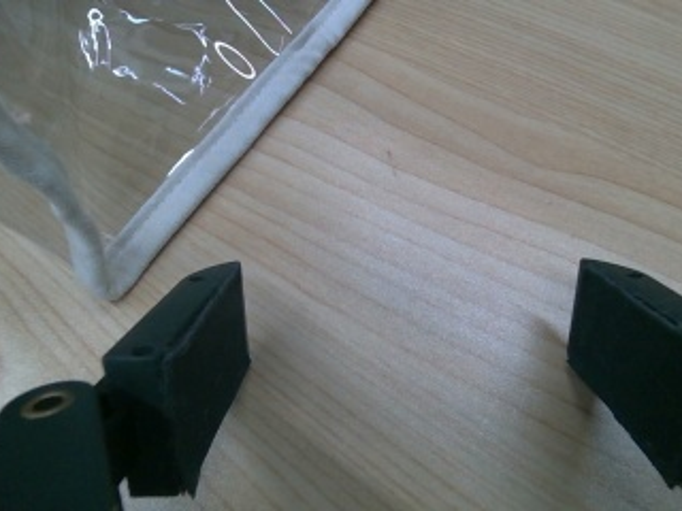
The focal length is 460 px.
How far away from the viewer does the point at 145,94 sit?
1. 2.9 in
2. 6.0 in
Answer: 2
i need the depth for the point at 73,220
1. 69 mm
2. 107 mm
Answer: 2
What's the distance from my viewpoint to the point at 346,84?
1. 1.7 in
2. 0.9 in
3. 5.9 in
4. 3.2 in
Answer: 3
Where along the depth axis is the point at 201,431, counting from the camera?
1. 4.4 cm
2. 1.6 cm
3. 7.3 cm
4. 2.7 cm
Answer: 3
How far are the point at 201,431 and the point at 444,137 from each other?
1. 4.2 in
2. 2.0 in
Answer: 1
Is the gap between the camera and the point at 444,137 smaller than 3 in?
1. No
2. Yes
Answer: 1
